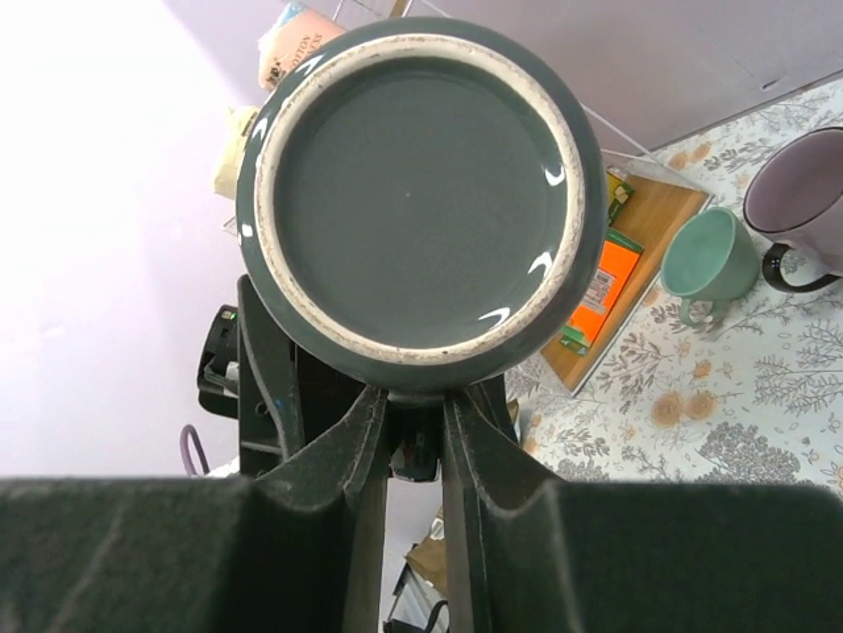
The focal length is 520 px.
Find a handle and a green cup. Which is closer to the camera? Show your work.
Handle: at (771, 264), depth ≈ 39.6 cm
Green cup: at (698, 263), depth ≈ 53.9 cm
Depths: 39.6 < 53.9
Closer: handle
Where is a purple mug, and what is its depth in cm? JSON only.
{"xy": [794, 197], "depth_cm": 43.3}
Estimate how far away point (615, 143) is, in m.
0.764
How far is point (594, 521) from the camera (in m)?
0.033
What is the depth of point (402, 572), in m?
0.911
